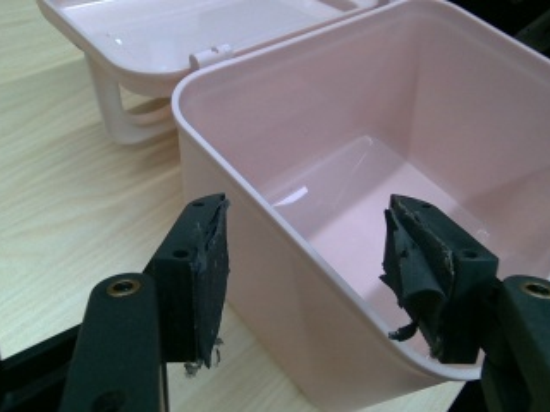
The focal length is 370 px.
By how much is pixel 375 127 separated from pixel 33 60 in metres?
0.316

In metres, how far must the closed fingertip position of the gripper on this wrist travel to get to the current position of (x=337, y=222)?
0.178

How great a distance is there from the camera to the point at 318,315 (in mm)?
144

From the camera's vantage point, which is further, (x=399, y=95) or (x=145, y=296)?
(x=399, y=95)

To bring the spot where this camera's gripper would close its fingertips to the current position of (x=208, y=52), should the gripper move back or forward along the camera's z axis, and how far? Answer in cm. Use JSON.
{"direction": "forward", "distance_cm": 5.8}

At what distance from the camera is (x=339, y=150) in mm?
329

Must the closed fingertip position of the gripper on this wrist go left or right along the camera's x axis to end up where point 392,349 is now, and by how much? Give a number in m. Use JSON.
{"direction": "right", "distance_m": 0.025}

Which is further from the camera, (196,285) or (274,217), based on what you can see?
(274,217)

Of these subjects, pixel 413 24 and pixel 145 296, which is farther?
pixel 413 24

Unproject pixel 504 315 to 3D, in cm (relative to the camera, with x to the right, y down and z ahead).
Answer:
(4.1, 2.0, 6.7)

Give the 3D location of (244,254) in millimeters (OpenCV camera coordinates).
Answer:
(-14, 23, 173)

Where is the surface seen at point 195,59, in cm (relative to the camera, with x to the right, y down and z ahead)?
(-3.6, -6.7, 16.9)

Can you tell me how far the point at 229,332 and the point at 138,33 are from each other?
0.688 ft

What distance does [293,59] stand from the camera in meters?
0.206

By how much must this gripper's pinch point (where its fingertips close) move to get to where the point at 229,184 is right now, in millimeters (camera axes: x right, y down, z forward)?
(-28, -16, 30)

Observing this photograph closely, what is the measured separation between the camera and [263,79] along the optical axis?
0.658 ft

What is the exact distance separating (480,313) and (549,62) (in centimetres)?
22.4

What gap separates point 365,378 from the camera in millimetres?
143

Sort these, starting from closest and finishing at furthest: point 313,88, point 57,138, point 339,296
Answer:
point 339,296
point 313,88
point 57,138

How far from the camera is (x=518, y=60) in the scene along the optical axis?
23.5cm

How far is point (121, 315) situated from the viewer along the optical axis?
0.062m

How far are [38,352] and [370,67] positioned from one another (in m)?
0.269

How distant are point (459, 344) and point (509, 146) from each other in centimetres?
23.7

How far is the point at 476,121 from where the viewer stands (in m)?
0.273

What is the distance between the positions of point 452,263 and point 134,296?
6.2cm

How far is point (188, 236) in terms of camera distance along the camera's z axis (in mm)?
82

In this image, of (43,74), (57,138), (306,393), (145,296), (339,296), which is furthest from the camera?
(43,74)
